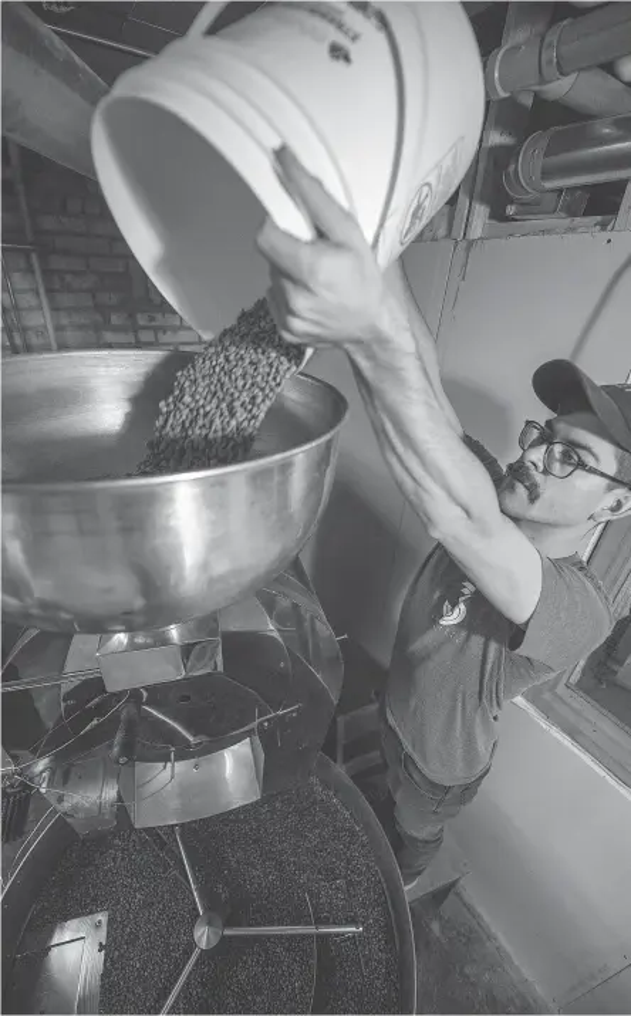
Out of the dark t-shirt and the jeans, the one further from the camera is the jeans.
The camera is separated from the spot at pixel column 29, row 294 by 196 centimeters.
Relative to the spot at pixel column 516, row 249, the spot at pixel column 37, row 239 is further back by 59 centimeters.
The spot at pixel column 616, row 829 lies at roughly 137 centimeters from the camera.
